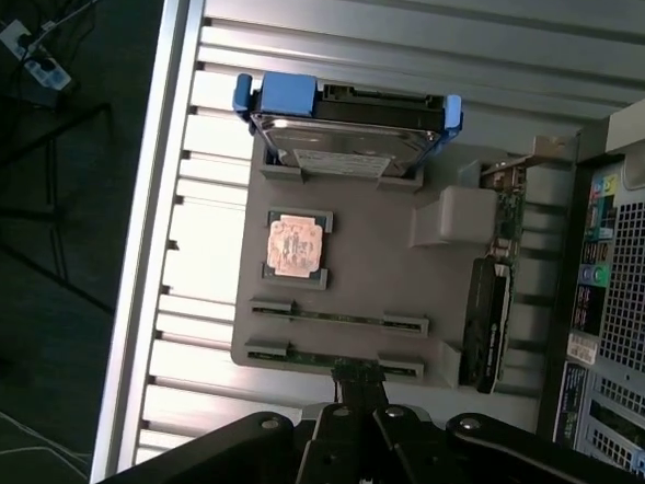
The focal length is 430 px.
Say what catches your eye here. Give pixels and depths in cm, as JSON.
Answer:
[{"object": "thin green ram stick", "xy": [340, 318], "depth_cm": 35.9}]

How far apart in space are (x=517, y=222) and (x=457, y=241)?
0.084 m

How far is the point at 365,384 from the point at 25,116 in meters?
1.469

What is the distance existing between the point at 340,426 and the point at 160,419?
0.336 metres

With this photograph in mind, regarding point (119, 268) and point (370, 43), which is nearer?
point (370, 43)

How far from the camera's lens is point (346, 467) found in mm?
80

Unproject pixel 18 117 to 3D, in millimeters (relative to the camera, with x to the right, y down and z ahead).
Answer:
(-878, -359, 1250)

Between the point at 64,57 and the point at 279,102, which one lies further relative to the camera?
the point at 64,57

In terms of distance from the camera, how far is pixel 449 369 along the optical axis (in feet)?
1.095

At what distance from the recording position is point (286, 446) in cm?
9.7

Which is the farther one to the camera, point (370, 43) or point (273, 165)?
point (370, 43)

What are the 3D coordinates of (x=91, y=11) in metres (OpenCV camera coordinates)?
(-0.669, -0.669, 1.252)

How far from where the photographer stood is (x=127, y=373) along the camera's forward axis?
38.0 cm

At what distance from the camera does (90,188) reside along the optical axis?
1.232 meters

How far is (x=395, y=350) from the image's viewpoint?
359mm

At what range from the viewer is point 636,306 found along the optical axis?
10.81 inches

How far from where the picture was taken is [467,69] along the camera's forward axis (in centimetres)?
37.2

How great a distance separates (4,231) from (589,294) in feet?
4.711
